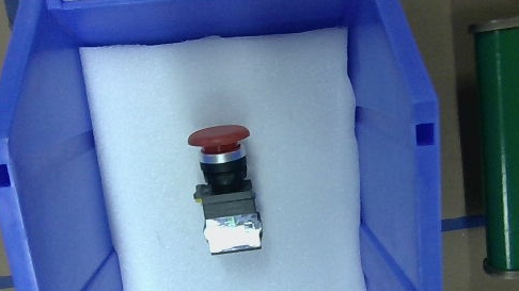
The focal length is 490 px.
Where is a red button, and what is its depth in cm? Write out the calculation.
Location: (221, 139)
Endpoints: (192, 145), (249, 133)
Size in pixels = √((249 − 192)² + (145 − 133)²) = 58 px
Actual size ≈ 3.6 cm
Depth = focal length × actual size ÷ size in pixels = 490 × 3.6 ÷ 58 = 30.4 cm
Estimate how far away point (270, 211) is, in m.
0.33
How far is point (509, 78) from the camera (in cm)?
30.2
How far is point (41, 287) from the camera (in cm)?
23.7
